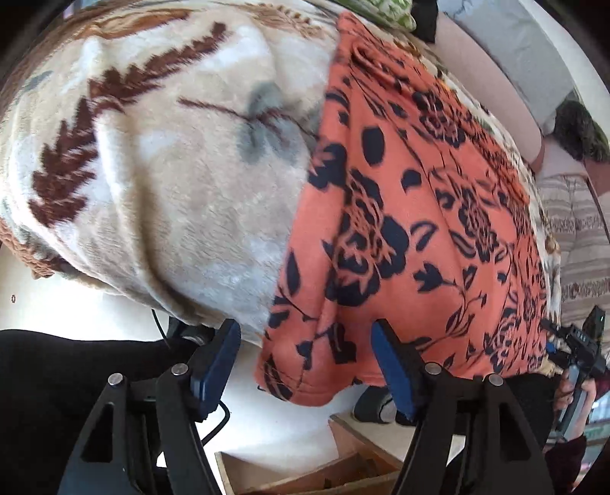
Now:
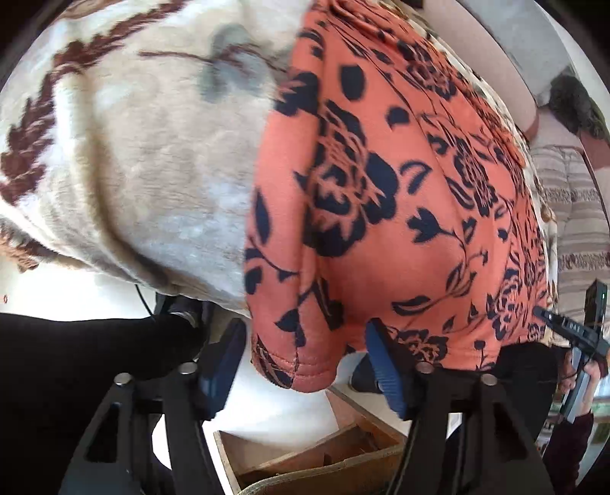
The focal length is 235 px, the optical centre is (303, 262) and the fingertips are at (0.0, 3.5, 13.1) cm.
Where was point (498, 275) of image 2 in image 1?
[496, 314]
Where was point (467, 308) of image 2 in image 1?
[466, 346]
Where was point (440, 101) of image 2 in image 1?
[449, 150]
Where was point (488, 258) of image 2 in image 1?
[487, 300]
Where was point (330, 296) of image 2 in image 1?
[345, 337]
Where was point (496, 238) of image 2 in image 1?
[495, 280]
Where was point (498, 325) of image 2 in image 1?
[495, 360]
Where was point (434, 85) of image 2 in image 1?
[444, 134]
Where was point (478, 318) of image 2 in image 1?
[475, 355]
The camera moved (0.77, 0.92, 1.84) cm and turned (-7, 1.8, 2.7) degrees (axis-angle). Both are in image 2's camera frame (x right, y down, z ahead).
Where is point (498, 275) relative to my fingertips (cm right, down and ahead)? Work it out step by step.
In image 1: (496, 314)
Lens distortion: too large to triangulate
Estimated depth ≈ 14.7 cm
Right of the camera ≈ 16.5 cm
Down from the camera ≈ 1.1 cm
From the fingertips = (right, down, depth) - fingertips = (16.5, 1.1, 14.7) - (0.0, 3.5, 13.1) = (16.5, -2.4, 1.6) cm
Between the fingers? no
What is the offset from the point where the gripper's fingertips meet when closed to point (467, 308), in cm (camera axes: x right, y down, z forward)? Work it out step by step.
In image 1: (466, 346)
Lens distortion: too large to triangulate
Estimated depth ≈ 13.7 cm
Right of the camera ≈ 11.9 cm
Down from the camera ≈ 3.4 cm
From the fingertips = (right, down, depth) - fingertips = (11.9, 3.4, 13.7) - (0.0, 3.5, 13.1) = (11.9, -0.1, 0.6) cm
Between the fingers? no
